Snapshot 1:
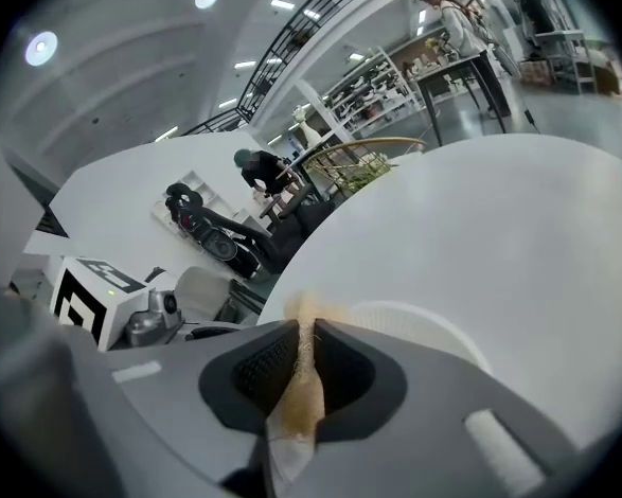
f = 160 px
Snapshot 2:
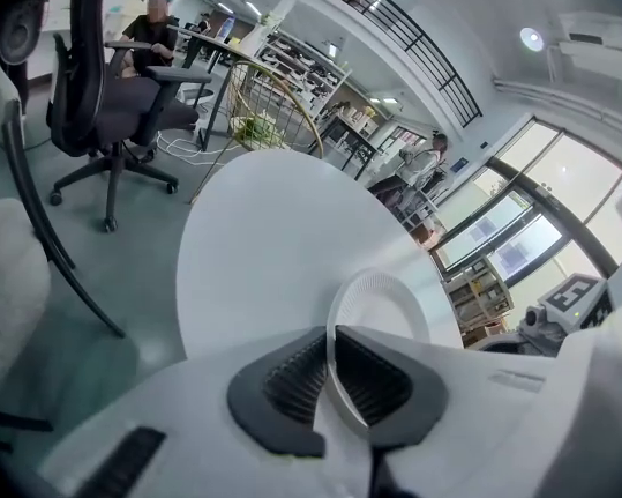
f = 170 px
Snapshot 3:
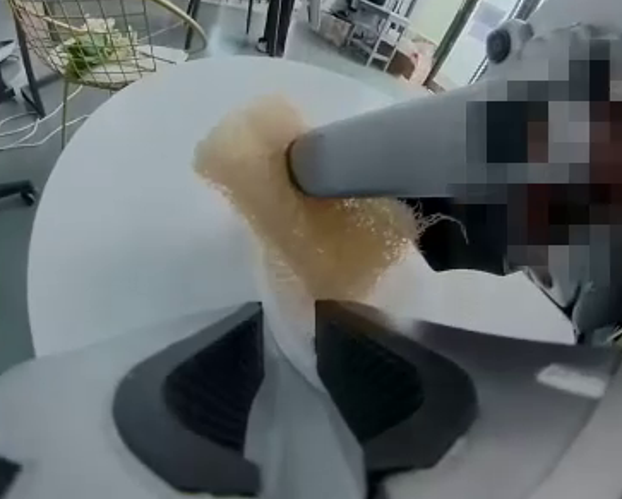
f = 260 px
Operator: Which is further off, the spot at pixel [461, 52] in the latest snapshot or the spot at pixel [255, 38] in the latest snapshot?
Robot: the spot at pixel [461, 52] in the latest snapshot
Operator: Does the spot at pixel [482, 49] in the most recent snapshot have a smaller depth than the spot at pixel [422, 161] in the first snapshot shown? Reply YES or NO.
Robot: NO
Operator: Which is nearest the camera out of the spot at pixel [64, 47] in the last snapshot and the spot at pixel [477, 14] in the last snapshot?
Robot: the spot at pixel [64, 47] in the last snapshot
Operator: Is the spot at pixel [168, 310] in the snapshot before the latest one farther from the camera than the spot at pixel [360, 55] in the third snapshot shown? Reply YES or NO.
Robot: NO
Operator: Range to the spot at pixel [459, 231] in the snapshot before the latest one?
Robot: around 2.88m
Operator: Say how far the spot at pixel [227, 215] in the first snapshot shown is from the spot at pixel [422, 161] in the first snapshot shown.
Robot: around 2.91m
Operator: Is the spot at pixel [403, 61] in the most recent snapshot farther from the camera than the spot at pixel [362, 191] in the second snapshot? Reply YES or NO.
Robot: YES
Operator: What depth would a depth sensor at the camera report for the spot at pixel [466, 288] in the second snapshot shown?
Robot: around 1.46m
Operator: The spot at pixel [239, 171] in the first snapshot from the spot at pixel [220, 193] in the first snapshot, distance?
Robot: around 0.66m
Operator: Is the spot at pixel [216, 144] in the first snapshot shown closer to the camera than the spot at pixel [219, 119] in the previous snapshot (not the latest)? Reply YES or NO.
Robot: NO
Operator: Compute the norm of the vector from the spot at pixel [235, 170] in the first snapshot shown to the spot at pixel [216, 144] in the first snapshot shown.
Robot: around 0.69m
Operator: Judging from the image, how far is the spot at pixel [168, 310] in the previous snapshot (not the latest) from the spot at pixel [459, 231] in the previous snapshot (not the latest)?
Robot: around 4.30m
